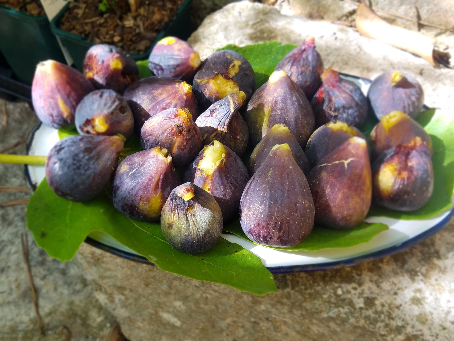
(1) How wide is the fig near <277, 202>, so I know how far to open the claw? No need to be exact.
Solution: 0.04 metres.
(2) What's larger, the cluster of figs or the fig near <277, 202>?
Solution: The cluster of figs.
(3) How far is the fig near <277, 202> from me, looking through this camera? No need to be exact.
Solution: 0.35 metres.
